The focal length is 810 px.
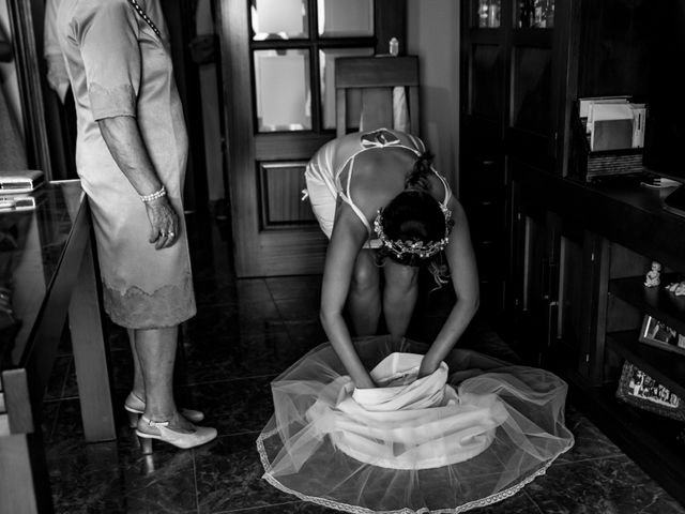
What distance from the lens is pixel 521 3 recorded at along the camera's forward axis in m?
2.81

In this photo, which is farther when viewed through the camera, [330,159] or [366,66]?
[366,66]

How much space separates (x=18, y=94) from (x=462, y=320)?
8.58 feet

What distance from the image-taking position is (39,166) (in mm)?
4004

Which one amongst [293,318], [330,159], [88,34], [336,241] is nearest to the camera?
[88,34]

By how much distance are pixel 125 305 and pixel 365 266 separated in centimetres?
99

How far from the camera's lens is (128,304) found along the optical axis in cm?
229

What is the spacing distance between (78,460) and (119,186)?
0.86m

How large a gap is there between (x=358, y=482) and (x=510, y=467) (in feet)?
1.40

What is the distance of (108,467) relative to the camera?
2.39m

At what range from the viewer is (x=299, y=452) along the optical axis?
7.55 ft

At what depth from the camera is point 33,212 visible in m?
2.15

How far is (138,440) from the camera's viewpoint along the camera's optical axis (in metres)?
2.52

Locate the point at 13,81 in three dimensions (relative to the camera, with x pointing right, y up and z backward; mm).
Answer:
(-1594, 847, -3904)

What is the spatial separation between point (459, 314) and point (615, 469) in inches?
24.6

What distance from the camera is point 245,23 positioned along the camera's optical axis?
12.7 feet

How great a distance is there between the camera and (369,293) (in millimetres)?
3025

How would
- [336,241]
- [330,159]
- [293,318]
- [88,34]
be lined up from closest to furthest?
[88,34], [336,241], [330,159], [293,318]

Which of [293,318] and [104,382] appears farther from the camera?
[293,318]

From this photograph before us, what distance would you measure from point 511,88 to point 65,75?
5.34 feet

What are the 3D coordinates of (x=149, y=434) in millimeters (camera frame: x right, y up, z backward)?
(-583, -534, -2432)

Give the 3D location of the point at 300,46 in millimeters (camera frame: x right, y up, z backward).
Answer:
(-209, 1041, -3990)

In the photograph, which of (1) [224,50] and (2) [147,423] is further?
(1) [224,50]
